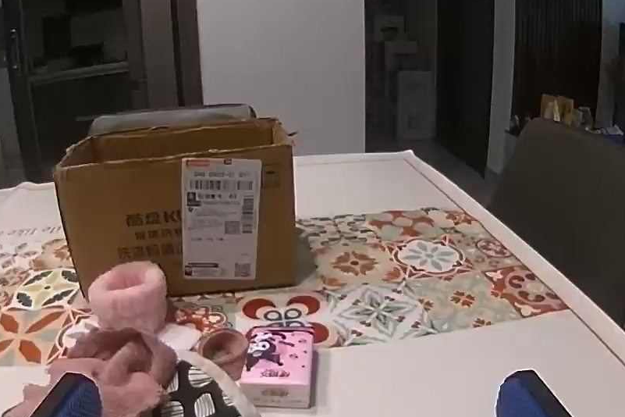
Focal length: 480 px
### To describe the pink tissue pack compared to the cardboard box @ 124,184 in real life, which word is inaccurate, smaller or bigger?
bigger

### When carrying the cardboard box @ 124,184 past obstacles, does the arm need less clearance than with the pink tissue pack?
no

### If the photo were mistakenly rotated 180 degrees and then flipped top-to-bottom, which side of centre would the cardboard box @ 124,184 be on, left or right?
right

